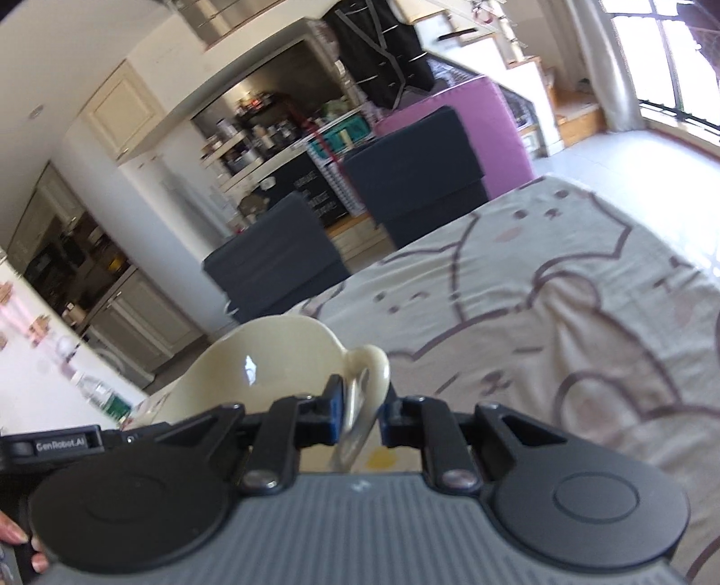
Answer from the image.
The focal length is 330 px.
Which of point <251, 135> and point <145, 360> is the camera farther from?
point <145, 360>
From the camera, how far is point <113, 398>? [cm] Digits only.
60.8
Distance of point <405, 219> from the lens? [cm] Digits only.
105.4
